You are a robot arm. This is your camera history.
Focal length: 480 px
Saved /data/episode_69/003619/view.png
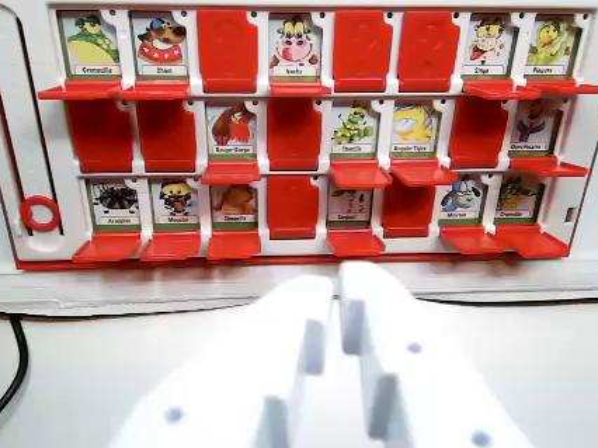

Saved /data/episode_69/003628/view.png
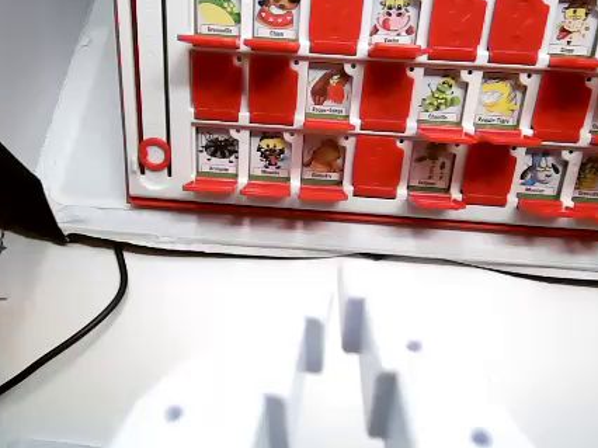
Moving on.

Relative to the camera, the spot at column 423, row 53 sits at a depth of 27 centimetres.
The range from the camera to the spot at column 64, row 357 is 27 centimetres.
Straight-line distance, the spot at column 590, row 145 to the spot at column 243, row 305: 22 centimetres.
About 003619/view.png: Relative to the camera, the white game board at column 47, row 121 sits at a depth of 23 centimetres.
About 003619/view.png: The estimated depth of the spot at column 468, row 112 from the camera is 26 centimetres.
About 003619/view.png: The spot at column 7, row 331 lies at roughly 27 centimetres from the camera.
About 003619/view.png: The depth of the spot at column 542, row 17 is 24 centimetres.
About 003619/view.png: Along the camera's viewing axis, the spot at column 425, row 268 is 29 centimetres out.
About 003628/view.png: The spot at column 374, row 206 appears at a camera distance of 30 centimetres.
